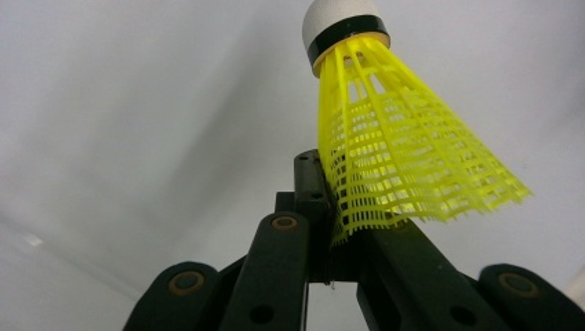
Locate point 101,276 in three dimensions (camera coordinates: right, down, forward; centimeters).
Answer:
(-12.6, 7.3, 19.5)

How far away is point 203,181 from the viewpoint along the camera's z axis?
0.190 metres

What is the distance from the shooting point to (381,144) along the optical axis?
8.0 centimetres

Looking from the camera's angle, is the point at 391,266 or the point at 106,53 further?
the point at 106,53

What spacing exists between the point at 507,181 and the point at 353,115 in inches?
1.61

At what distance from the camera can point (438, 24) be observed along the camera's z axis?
0.186m

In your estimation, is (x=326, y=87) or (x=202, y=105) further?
(x=202, y=105)

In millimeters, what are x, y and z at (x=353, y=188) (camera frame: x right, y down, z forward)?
(16, 6, 80)

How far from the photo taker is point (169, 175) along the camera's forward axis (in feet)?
0.616

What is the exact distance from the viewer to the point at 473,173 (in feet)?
0.239

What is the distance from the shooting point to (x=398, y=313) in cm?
6.2

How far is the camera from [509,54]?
0.193m

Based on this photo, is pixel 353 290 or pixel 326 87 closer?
pixel 326 87

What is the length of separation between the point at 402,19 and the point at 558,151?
0.471ft

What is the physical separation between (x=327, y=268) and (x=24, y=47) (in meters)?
0.206

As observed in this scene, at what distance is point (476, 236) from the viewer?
0.213 metres

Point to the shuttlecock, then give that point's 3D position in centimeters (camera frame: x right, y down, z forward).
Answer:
(393,159), at (2.6, -0.2, 7.7)

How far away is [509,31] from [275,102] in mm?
157
